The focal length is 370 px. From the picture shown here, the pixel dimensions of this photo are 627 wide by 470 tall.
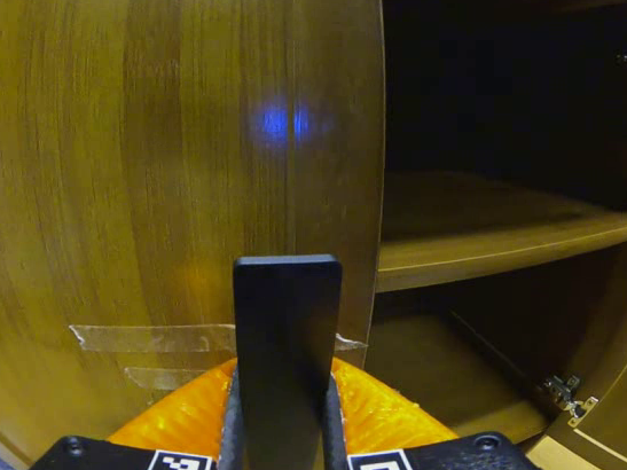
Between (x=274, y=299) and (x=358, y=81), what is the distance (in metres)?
0.08

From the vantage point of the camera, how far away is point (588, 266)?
0.885 ft

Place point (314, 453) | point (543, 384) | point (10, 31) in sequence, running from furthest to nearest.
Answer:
point (543, 384)
point (314, 453)
point (10, 31)

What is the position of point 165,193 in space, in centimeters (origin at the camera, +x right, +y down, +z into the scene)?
(-4.9, -1.5, 11.5)

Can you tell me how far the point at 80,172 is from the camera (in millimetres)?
105

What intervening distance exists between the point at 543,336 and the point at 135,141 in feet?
1.36

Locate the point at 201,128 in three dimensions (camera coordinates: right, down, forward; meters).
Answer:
(-0.036, -0.038, 0.109)

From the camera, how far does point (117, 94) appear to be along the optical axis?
98 millimetres

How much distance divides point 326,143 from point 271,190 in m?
0.03

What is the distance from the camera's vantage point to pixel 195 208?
119 millimetres

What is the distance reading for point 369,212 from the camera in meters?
0.13

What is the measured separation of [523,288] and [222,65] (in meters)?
0.41

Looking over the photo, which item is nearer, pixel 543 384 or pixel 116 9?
pixel 116 9

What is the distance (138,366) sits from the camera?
139 mm

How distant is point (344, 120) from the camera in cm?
11.7

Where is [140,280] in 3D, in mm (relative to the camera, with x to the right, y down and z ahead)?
(-64, 20, 124)

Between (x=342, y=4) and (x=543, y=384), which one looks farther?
(x=543, y=384)

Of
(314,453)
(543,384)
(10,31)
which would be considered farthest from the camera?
(543,384)

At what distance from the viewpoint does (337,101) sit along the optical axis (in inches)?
4.49

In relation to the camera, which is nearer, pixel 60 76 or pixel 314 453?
pixel 60 76

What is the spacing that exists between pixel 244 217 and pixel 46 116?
0.269 ft

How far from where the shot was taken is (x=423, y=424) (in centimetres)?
9.1

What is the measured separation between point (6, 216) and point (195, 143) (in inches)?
3.21
